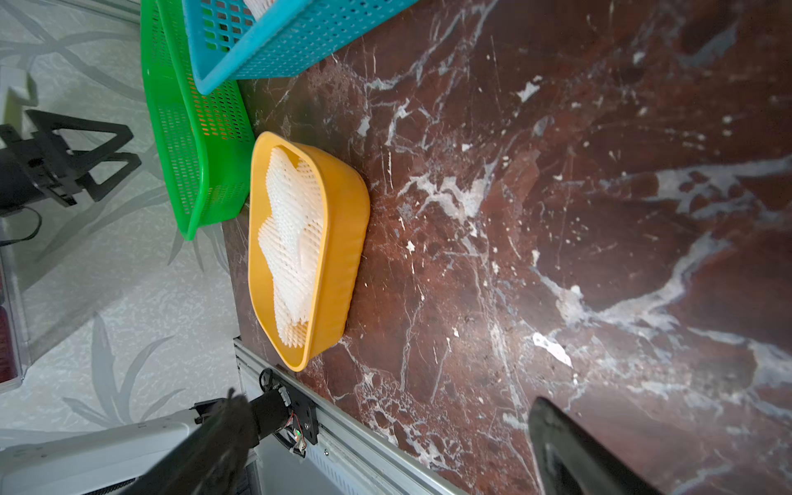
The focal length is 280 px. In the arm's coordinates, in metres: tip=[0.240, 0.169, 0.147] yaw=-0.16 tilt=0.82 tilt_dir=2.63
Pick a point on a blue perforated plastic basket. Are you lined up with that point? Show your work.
Blue perforated plastic basket: at (237, 47)
Spot straight below the gripper: (534, 296)
Offset right in the picture ≈ -0.196 m
Offset up in the picture ≈ 0.167 m
Picture right, in the arm's axes = (cos(yaw), sin(yaw)) = (cos(-0.16), sin(-0.16)) = (0.987, -0.159)
Picture up, in the arm's axes = (-sin(yaw), cos(yaw)) = (0.159, 0.987)
Move = offset right * picture right + offset up * picture up = -0.196 * (0.987, -0.159) + 0.167 * (0.159, 0.987) = (-0.167, 0.196) m
Goal = tip + move = (0.240, 0.169) + (-0.167, 0.196) = (0.073, 0.365) m
Distance to move = sqrt((-0.167)^2 + 0.196^2) = 0.257 m
Lined up (within 0.02 m)? 0.257 >= 0.02, so no
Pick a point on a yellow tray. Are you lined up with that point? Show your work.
Yellow tray: at (345, 191)
Spot straight below the gripper: (534, 296)
Offset right in the picture ≈ -0.155 m
Offset up in the picture ≈ 0.064 m
Picture right, in the arm's axes = (cos(yaw), sin(yaw)) = (cos(-0.16), sin(-0.16)) = (0.987, -0.159)
Picture up, in the arm's axes = (-sin(yaw), cos(yaw)) = (0.159, 0.987)
Move = offset right * picture right + offset up * picture up = -0.155 * (0.987, -0.159) + 0.064 * (0.159, 0.987) = (-0.143, 0.088) m
Goal = tip + move = (0.240, 0.169) + (-0.143, 0.088) = (0.097, 0.257) m
Distance to move = sqrt((-0.143)^2 + 0.088^2) = 0.168 m
Lined up (within 0.02 m)? 0.168 >= 0.02, so no
